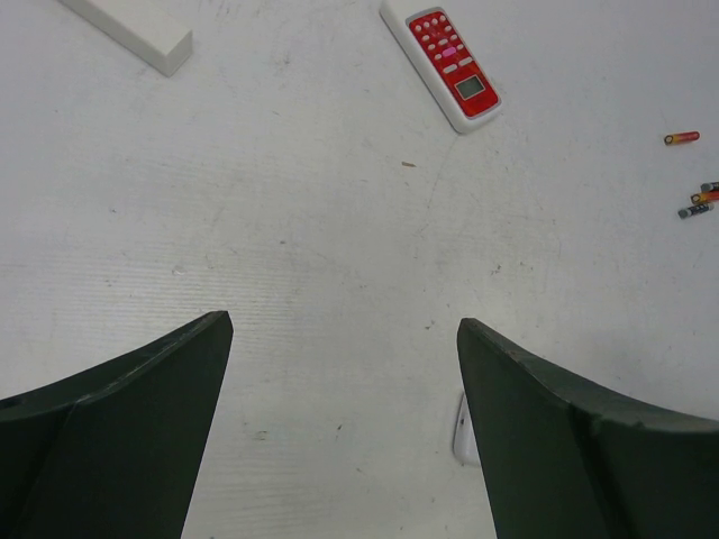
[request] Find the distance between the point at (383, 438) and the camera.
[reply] 30.8 cm
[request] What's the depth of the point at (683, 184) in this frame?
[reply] 46.0 cm
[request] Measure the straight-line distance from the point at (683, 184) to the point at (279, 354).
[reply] 45.4 cm
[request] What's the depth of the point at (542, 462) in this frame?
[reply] 8.1 cm
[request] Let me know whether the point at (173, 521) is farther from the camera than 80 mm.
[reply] Yes
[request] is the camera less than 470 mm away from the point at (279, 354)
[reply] Yes
